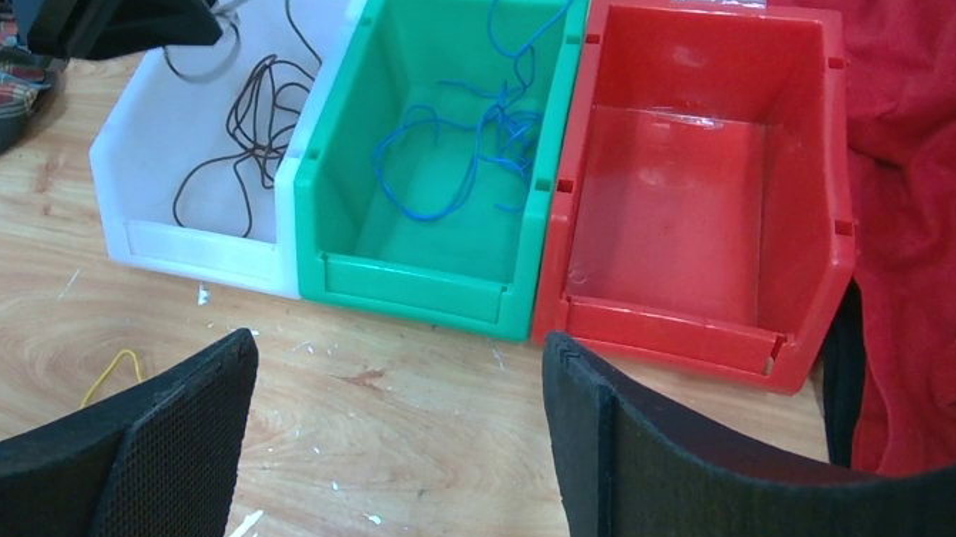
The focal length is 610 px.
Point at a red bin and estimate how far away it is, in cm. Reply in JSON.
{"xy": [695, 271], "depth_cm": 32.6}
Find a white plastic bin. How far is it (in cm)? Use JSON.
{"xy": [164, 133], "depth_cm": 36.1}
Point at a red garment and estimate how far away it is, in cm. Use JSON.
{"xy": [939, 29], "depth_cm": 30.7}
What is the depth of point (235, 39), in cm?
40.4
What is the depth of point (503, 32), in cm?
34.0
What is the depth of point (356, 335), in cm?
34.1
